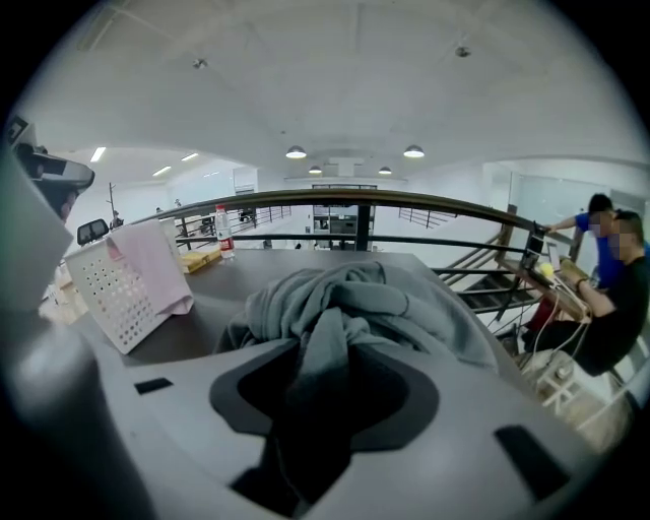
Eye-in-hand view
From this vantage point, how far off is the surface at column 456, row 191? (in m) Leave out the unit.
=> 3.4
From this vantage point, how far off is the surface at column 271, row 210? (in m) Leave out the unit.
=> 5.8
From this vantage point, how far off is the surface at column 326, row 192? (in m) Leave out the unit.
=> 0.7
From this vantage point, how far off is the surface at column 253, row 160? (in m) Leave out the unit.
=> 3.8
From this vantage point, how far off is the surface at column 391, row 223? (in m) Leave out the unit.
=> 7.3
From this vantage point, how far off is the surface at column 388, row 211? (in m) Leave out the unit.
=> 7.0
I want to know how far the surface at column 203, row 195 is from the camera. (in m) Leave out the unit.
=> 4.7
